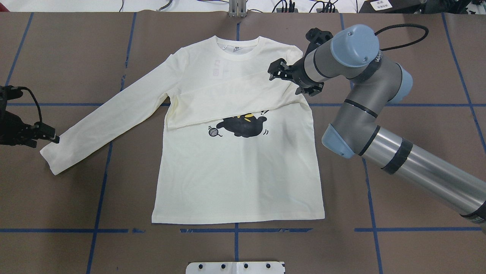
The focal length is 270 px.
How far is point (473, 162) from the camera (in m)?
0.84
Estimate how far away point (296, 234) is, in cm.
75.8
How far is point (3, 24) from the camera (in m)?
1.00
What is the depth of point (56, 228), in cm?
75.4
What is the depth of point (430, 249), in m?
0.75
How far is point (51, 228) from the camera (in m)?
0.76
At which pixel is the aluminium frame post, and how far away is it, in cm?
(237, 9), 99.5 cm
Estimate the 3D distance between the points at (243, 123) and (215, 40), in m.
0.34
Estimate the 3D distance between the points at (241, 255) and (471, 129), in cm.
85.5
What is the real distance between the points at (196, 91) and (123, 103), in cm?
24.4
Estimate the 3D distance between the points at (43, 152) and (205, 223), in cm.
55.6
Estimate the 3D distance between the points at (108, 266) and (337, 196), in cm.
67.2
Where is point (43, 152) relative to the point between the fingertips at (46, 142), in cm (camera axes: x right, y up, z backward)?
-2.8, -3.0, -2.4
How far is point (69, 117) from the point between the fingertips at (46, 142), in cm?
11.1
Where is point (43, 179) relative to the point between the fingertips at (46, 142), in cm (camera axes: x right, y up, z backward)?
-0.7, -11.1, -0.1
